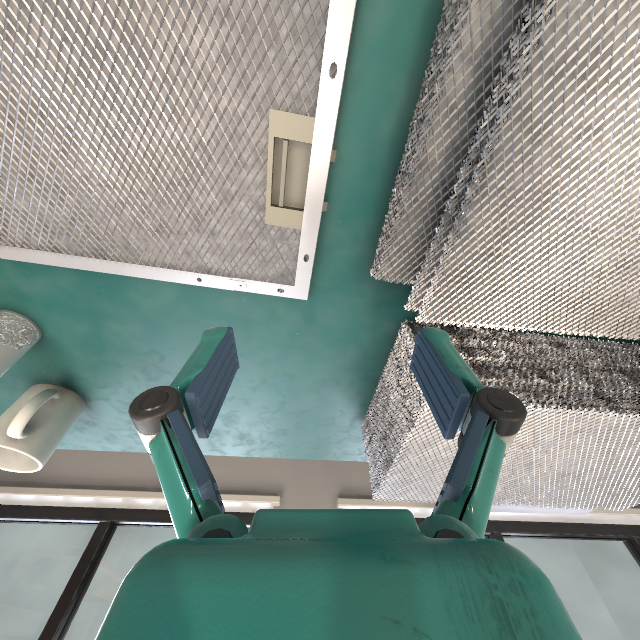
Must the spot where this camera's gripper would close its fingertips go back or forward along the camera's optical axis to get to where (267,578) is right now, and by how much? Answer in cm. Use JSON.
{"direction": "back", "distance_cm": 9.3}

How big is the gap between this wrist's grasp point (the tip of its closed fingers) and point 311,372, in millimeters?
267

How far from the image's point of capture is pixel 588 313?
271 mm

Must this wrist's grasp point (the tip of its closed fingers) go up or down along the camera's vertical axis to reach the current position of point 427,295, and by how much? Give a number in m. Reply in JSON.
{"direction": "up", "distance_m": 0.039}

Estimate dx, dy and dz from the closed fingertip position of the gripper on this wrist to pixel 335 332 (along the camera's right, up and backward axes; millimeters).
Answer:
(17, 0, -213)

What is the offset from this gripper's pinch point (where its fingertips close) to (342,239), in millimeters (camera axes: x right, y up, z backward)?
(20, 94, -137)

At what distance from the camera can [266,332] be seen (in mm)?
349

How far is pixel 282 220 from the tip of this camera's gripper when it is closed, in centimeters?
16.2

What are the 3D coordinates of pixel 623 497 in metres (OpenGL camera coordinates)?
(0.415, -0.243, -0.381)

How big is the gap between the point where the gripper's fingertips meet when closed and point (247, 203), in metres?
0.174

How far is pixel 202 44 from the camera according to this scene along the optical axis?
0.602ft

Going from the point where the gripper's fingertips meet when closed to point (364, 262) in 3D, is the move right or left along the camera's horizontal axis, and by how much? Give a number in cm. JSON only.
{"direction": "right", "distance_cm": 4.3}

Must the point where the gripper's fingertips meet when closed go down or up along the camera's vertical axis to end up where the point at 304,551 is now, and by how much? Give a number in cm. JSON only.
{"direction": "down", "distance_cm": 2.3}

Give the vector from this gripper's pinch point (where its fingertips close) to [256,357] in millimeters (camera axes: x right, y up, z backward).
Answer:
(-88, -35, -241)

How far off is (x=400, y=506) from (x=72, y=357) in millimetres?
1344

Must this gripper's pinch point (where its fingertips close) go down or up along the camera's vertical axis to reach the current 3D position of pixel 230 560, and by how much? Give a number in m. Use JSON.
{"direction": "down", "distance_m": 0.023}

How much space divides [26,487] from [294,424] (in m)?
1.482

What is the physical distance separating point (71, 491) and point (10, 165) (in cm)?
150.5

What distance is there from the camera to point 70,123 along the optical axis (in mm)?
210

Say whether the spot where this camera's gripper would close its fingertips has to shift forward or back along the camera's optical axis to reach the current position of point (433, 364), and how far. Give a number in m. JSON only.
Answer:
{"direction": "back", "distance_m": 0.021}
